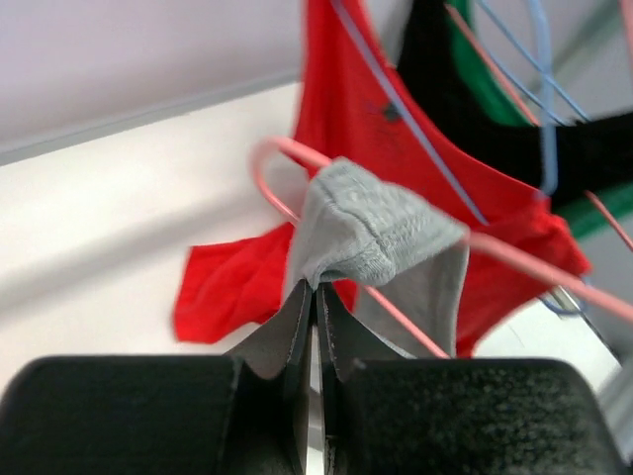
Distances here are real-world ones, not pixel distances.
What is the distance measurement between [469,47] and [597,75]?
287 millimetres

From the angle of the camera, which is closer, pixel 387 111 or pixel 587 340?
pixel 387 111

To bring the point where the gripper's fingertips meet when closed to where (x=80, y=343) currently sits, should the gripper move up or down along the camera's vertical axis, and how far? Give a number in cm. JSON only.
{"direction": "down", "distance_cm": 9.6}

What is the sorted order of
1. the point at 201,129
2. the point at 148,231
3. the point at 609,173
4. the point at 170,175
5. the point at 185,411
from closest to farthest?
the point at 185,411 → the point at 609,173 → the point at 148,231 → the point at 170,175 → the point at 201,129

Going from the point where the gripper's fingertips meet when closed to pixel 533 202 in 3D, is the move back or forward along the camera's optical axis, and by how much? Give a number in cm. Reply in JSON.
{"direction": "forward", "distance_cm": 8.4}

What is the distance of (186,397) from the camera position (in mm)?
32

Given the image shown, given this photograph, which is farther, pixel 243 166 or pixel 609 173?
pixel 243 166

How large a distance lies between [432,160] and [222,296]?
306 mm

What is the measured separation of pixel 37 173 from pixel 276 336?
1.854 ft

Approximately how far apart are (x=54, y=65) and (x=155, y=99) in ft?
0.482

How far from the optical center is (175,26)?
0.524 metres

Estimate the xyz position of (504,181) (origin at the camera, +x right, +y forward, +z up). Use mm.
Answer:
(120, 250, 40)

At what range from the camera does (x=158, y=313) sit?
0.472 metres

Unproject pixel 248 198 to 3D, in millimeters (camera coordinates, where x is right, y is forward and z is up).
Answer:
(-103, 574, 67)

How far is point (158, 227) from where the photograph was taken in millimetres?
519

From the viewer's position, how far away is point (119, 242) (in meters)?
0.496

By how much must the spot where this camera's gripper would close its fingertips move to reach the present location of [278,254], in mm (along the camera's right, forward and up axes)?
(-52, 367, 2)

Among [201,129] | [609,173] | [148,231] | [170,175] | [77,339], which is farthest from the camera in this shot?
[201,129]

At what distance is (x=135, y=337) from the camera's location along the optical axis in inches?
17.83

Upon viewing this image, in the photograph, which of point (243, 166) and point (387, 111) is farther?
point (243, 166)

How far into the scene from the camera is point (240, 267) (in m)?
0.504

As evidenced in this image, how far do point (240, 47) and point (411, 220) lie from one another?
579 mm

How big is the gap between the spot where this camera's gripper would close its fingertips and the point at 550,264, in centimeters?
16.6

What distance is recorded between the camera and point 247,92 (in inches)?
26.47

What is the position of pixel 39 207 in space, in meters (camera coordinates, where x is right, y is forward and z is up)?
(-0.357, 0.489, 0.046)

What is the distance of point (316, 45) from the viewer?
1.214 ft

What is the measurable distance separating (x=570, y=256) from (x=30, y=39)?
22.39 inches
